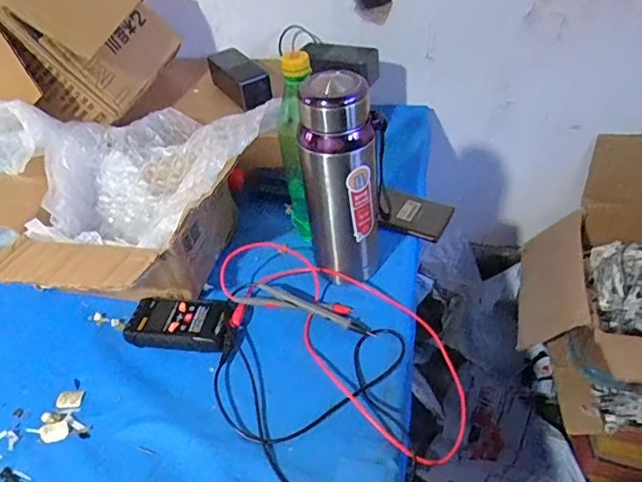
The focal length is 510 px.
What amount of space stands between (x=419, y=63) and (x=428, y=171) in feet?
0.828

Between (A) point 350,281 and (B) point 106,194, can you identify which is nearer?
(A) point 350,281

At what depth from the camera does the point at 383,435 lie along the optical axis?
0.463 meters

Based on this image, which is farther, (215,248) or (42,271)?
(215,248)

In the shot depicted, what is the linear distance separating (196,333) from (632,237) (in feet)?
2.806

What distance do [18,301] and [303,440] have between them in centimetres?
41.4

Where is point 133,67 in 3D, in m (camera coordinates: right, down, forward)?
(-0.274, -0.254, 0.746)

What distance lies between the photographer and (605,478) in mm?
959

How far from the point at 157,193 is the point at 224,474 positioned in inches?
13.93

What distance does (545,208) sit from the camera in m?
1.311

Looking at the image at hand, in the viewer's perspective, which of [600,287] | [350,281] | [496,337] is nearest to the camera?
[350,281]

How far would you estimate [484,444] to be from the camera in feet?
3.328

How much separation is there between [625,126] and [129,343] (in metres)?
1.073

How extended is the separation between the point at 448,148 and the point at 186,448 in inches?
30.61

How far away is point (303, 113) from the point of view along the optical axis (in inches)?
18.91

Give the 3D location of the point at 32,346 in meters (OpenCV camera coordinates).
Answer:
(-0.334, 0.121, 0.590)

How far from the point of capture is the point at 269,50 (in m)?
0.899

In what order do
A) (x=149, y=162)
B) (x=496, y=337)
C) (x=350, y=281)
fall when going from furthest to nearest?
(x=496, y=337)
(x=149, y=162)
(x=350, y=281)

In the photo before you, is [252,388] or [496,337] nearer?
[252,388]

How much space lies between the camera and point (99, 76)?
709 millimetres

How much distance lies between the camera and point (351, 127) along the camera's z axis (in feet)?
1.592

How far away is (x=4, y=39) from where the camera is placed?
0.633m

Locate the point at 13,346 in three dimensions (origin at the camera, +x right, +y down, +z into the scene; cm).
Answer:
(-35.5, 12.2, 58.9)
